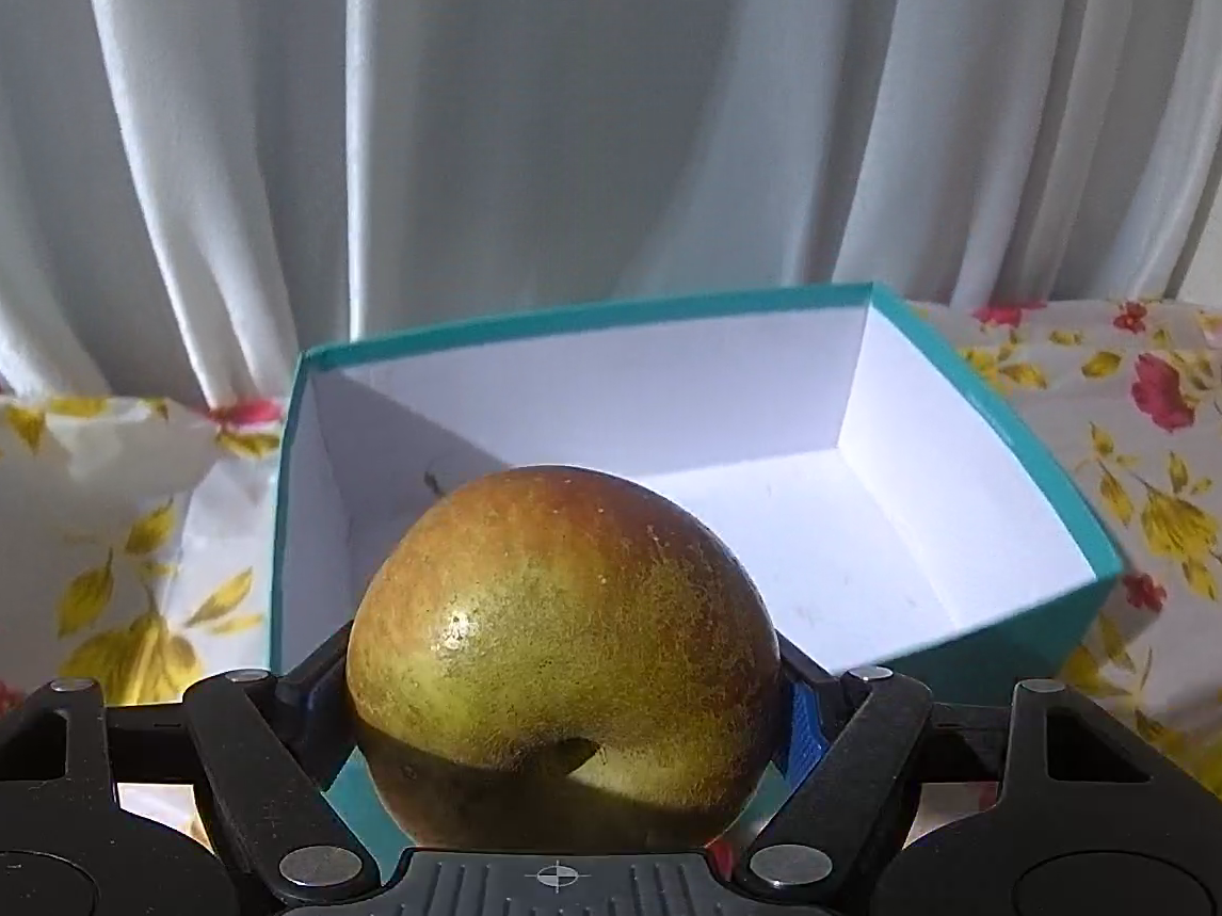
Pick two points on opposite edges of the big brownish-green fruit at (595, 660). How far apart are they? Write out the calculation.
Actual size ≈ 6.1 cm
Edges: (349, 652), (776, 666)
Apparent size = sqrt((776 - 349)^2 + (666 - 652)^2) = 427 px
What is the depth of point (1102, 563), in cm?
23.4
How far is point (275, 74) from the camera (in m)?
0.367
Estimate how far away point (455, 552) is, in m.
0.104
